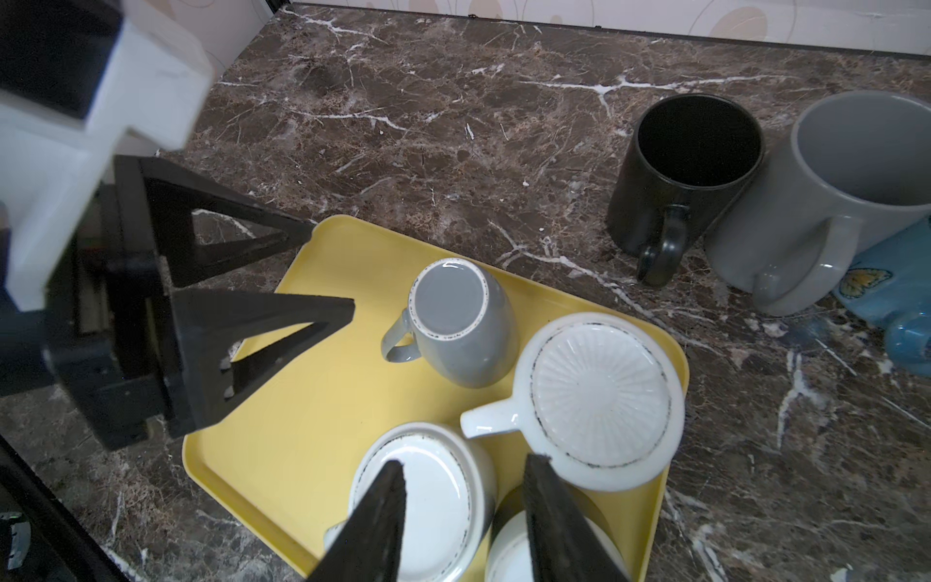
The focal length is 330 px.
1. Which way along the left-right axis of the frame is the hand from the yellow tray at pixel (276, 461)?
right
2. To get the white mug at pixel (596, 403) to the grey mug at pixel (829, 158), which way does it have to go in the frame: down or up?
up
3. Is the white mug at pixel (596, 403) to the right of the yellow tray at pixel (276, 461) or to the left of it, in the image?
right
4. Is the grey mug at pixel (829, 158) currently left of the gripper?
no
5. To reach where the white mug at pixel (596, 403) sits, must the yellow tray at pixel (276, 461) move closer to the camera or farther from the camera?
closer
